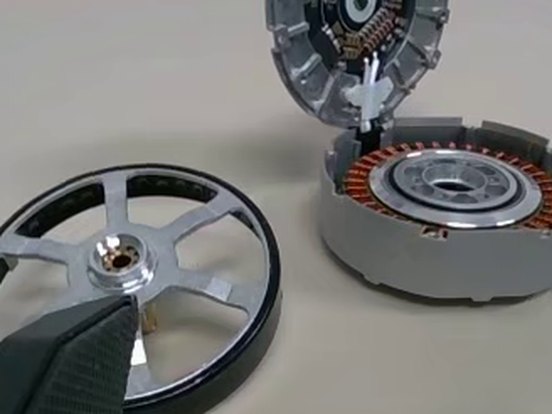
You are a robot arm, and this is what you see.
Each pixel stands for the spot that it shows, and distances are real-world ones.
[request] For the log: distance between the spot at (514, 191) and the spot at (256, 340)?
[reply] Roughly 4 inches in a straight line.
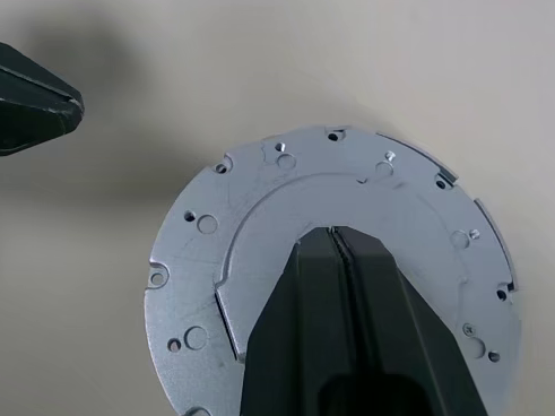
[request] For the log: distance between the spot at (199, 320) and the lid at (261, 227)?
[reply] Roughly 1 inch in a straight line.
